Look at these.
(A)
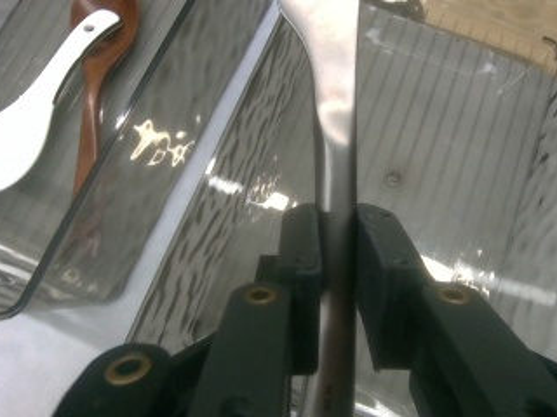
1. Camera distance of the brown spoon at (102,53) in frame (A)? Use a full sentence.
Seen from the camera, the brown spoon at (102,53) in frame (A) lies at a depth of 22.6 cm.
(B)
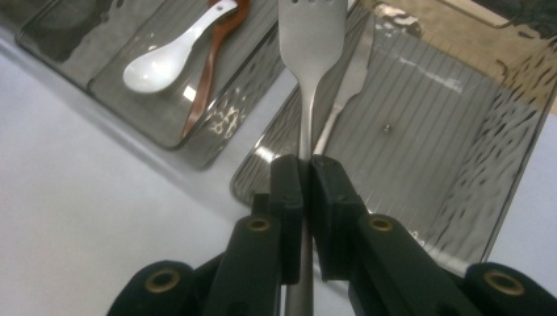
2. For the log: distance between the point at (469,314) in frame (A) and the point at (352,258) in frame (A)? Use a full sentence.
The straight-line distance between the point at (469,314) in frame (A) and the point at (352,258) in frame (A) is 3.2 cm.
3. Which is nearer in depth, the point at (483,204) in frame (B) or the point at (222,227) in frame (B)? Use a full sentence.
Of the point at (483,204) in frame (B) and the point at (222,227) in frame (B), the one in front from the camera's view is the point at (483,204) in frame (B).
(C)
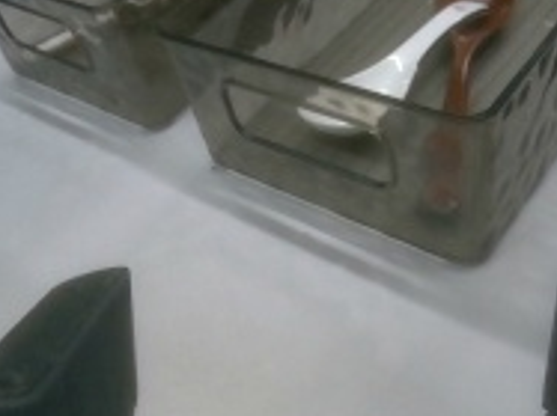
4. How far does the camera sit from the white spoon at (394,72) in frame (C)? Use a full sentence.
The distance from the camera to the white spoon at (394,72) in frame (C) comes out to 32.5 cm.
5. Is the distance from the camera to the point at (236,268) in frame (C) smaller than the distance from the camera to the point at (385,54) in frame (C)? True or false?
True.
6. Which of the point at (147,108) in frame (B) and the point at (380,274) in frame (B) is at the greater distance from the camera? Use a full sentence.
Looking at the point at (147,108) in frame (B) and the point at (380,274) in frame (B), the one further back is the point at (147,108) in frame (B).
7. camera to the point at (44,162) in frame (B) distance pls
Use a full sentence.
From the look of it, the point at (44,162) in frame (B) is 26.0 cm from the camera.
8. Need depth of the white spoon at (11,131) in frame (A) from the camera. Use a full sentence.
Along the camera's viewing axis, the white spoon at (11,131) in frame (A) is 21.7 cm out.
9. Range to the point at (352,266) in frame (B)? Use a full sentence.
Seen from the camera, the point at (352,266) in frame (B) lies at a depth of 7.7 cm.
